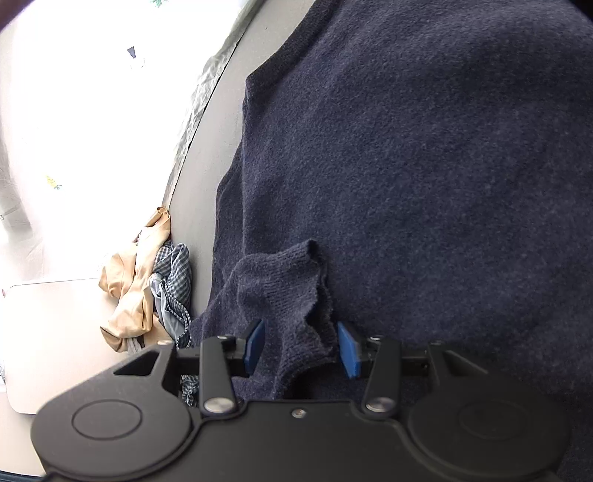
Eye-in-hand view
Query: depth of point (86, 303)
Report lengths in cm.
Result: 59 cm
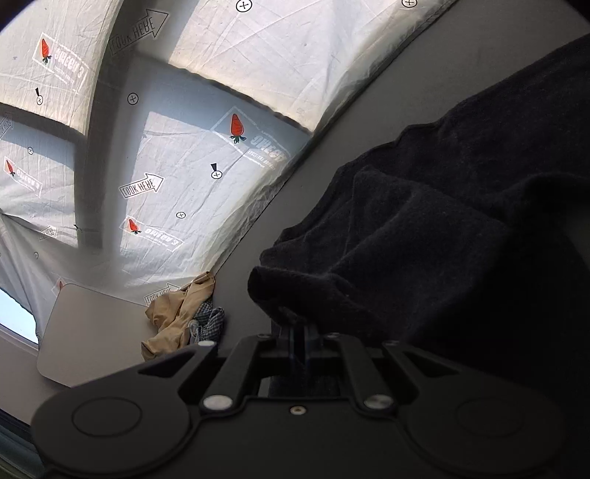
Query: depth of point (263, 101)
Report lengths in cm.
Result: 48 cm
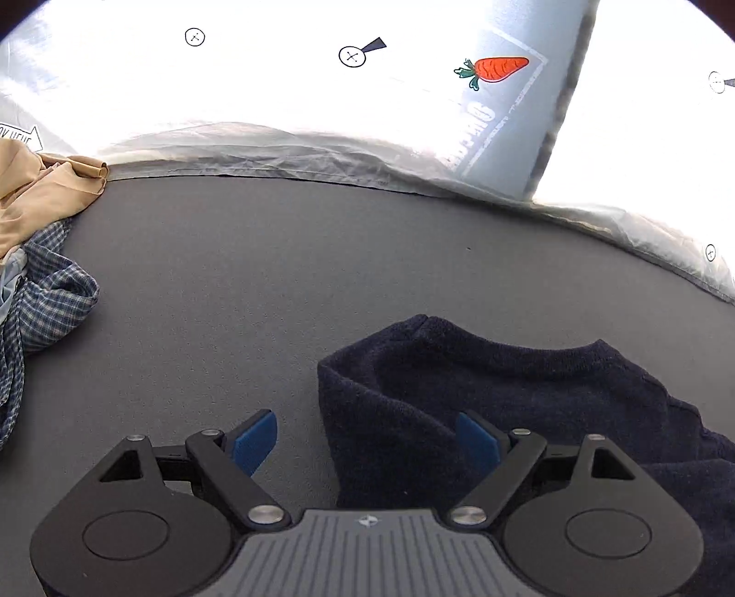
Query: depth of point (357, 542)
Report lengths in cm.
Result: 5 cm
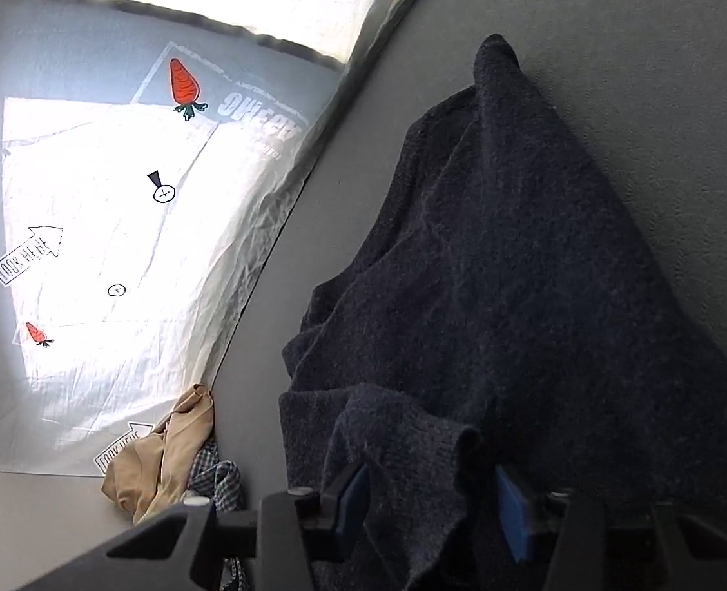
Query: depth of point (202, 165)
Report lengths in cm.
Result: 51 cm
